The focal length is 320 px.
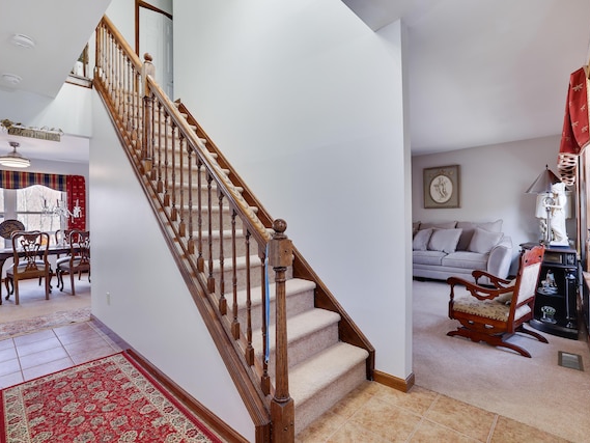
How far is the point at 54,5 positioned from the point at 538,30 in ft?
10.5

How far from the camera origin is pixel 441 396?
6.68 ft

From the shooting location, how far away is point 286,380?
1.50m

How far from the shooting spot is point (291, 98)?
2705mm

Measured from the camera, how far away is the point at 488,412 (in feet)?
6.19

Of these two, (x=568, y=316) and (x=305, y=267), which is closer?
(x=305, y=267)

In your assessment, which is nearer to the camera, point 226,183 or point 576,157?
point 226,183

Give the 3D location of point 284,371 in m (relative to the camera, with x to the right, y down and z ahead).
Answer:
(-0.05, 0.70, 1.48)

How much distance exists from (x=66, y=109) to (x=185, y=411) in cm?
334

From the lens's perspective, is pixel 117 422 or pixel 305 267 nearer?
pixel 117 422

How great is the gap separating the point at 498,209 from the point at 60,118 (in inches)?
265

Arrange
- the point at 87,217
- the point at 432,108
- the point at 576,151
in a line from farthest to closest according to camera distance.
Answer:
the point at 87,217
the point at 432,108
the point at 576,151

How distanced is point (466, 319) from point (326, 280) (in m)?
1.40

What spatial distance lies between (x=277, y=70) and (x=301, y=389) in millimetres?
2546

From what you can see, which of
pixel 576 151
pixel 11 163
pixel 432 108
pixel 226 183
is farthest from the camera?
pixel 11 163

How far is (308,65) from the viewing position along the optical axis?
2.58 metres

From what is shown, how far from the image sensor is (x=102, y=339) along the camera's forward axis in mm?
3041

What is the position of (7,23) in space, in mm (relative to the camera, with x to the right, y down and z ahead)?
(-1876, -1293, 2023)

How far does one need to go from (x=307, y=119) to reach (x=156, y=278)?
1.69 metres

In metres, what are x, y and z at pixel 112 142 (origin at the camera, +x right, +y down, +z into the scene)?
(-1.77, -0.76, 3.03)

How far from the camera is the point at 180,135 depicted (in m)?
2.09

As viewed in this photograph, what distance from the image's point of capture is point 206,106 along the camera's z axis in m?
3.64

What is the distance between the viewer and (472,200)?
6.12 metres
